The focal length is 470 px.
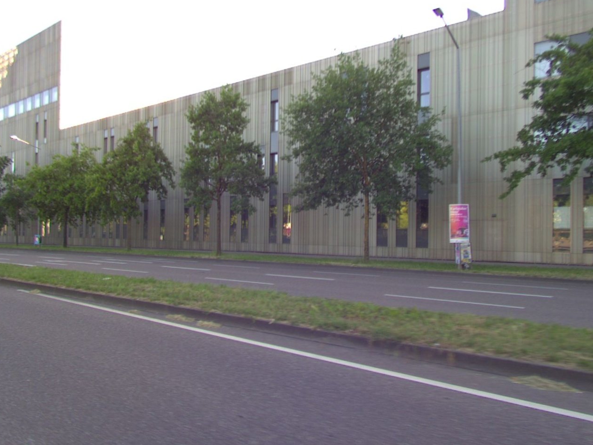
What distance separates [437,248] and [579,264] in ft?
23.0

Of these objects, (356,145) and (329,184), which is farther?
(329,184)

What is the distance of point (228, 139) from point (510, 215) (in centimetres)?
1701

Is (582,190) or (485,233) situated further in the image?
(485,233)

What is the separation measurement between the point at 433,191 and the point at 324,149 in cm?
584

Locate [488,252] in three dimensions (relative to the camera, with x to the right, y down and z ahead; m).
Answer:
(10.48, 1.61, 26.11)

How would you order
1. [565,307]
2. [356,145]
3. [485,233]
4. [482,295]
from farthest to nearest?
[485,233], [356,145], [482,295], [565,307]

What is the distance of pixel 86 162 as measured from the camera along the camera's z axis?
41513 millimetres

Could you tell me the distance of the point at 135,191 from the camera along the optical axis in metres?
32.9

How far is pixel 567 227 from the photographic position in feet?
79.1

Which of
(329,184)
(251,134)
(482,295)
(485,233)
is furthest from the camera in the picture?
(251,134)

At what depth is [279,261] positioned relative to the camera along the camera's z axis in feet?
81.2

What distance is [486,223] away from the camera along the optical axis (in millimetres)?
26242

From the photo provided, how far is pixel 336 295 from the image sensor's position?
398 inches

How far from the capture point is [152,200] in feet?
145

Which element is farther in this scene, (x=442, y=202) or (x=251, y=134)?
(x=251, y=134)

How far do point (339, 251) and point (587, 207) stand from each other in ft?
46.4

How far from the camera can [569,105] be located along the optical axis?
17852 mm

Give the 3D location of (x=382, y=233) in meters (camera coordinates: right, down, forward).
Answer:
(5.39, 0.65, 29.85)

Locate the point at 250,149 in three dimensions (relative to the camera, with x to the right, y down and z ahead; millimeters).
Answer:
(-2946, -4494, 29364)

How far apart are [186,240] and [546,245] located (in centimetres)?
2799

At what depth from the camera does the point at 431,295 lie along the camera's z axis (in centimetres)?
1069

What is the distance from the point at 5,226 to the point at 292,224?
5079 cm
